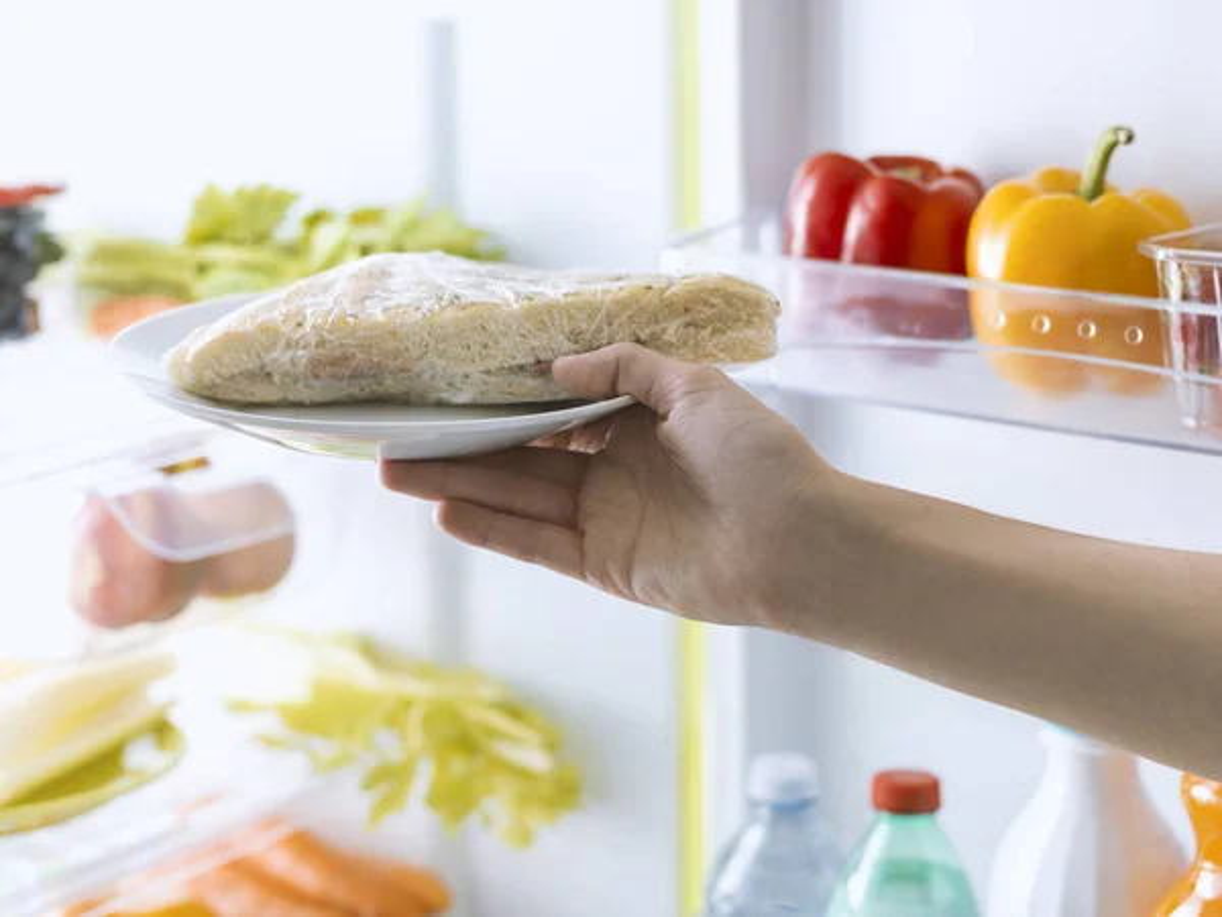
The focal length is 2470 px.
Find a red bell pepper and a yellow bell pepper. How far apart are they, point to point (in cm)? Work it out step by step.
Red bell pepper: at (886, 237), depth ≈ 104.4 cm
Yellow bell pepper: at (1078, 261), depth ≈ 96.9 cm
Difference in the image plane ≈ 6.9 cm
Depth difference = 104.4 - 96.9 = 7.5 cm
Straight-line distance = √(difference in the image plane² + depth difference²) = √(6.9² + 7.5²) = 10.2 cm
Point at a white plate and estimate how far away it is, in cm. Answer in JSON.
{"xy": [343, 418], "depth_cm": 86.5}
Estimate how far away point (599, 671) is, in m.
1.293
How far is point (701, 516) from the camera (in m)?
0.908
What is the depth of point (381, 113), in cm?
129.1
